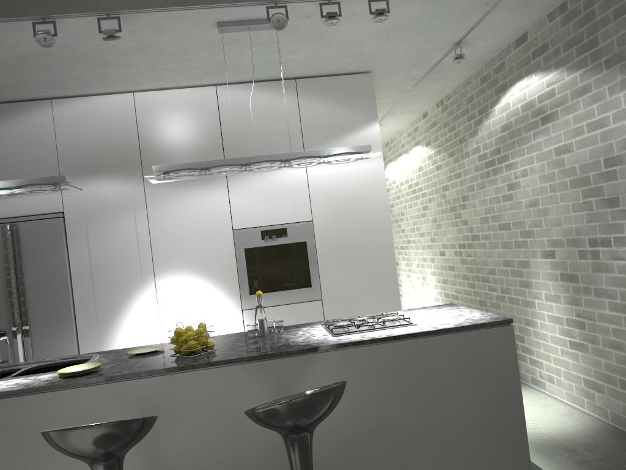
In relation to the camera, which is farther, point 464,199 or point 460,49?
point 464,199

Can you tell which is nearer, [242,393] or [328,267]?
[242,393]

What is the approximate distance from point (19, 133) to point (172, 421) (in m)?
3.05

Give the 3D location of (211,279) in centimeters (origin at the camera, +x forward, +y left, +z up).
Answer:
(465, 87, -38)

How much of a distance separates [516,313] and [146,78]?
3859mm

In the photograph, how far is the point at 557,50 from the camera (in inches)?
155

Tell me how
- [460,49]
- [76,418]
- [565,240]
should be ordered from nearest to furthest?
1. [76,418]
2. [565,240]
3. [460,49]

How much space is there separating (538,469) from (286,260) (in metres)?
2.47

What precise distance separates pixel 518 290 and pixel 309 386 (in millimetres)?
2864

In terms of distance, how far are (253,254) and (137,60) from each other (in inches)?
70.6

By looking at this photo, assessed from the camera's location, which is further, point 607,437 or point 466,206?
point 466,206

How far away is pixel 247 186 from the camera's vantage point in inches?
186

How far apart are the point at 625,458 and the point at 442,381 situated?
1384mm

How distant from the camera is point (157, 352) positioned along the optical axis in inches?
128

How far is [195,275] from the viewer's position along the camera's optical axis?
4641 mm

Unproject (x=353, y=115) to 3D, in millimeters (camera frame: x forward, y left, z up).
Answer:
(4843, -363, 1068)

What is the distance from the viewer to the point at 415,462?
288 centimetres

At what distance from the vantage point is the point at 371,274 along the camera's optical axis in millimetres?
4818

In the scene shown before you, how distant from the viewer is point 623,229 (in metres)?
3.47

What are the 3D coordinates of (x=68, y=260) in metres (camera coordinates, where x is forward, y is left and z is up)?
(4.54, 2.05, -0.21)

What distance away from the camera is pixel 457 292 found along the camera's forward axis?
644 centimetres

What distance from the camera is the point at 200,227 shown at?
466cm

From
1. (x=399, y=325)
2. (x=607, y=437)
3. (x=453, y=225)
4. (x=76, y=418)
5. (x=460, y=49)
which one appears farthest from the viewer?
(x=453, y=225)
